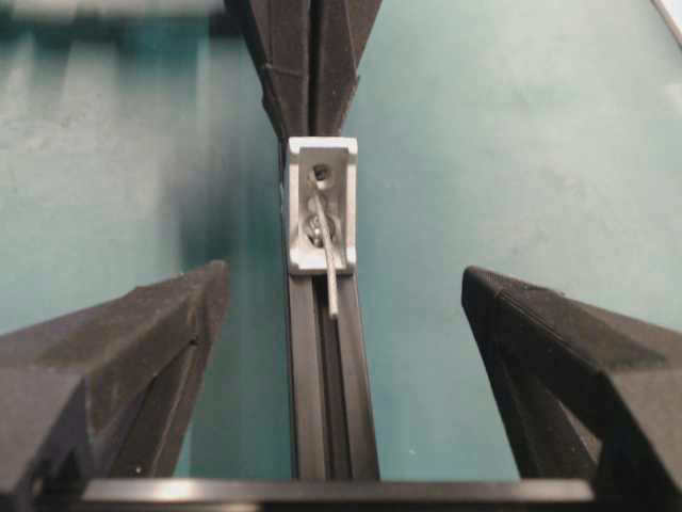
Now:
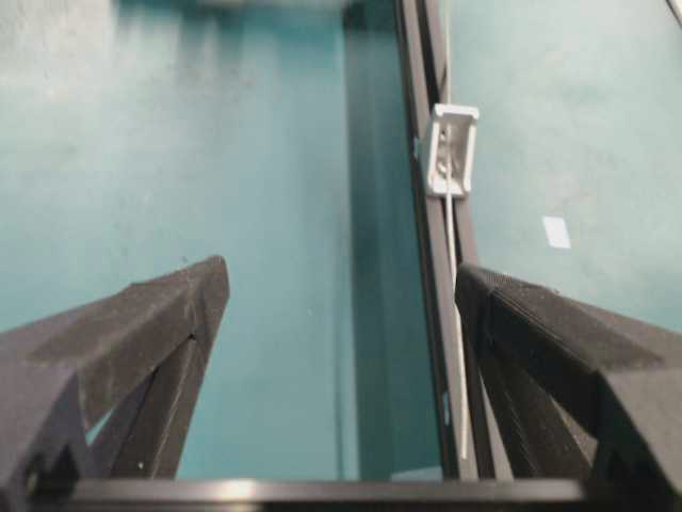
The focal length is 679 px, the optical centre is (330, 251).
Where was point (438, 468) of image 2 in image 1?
out of view
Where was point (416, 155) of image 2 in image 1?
[282, 205]
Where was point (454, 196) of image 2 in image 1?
[336, 270]
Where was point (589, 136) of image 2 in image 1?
[543, 157]
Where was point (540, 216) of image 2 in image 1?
hidden
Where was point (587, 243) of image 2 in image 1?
hidden
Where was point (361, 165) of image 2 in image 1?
[223, 222]
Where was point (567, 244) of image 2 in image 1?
hidden
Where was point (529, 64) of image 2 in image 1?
[459, 67]
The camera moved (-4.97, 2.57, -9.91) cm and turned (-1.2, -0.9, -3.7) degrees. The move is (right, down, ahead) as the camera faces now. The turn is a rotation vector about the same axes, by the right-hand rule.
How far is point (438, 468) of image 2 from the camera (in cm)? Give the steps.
Match in image 1: out of view, so can't triangulate
Estimated depth ≈ 26.1 cm
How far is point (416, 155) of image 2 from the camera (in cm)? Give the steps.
Match in image 1: (282, 205)
Lens distortion: small
Corrected for the turn = (282, 205) rotated by (1.2, 0.9, 3.7) degrees = (296, 188)
Parallax in x = 296 - 416 = -120 px
Pixels from centre = 296 - 330 = -34 px
Depth = (focal length * move right - pixels from centre * move ahead) / parallax = (679 * (-4.97) - (-34) * (-9.91)) / (-120) = (-3374.63 - 336.94) / (-120) = -3711.57 / (-120) = 30.9 cm
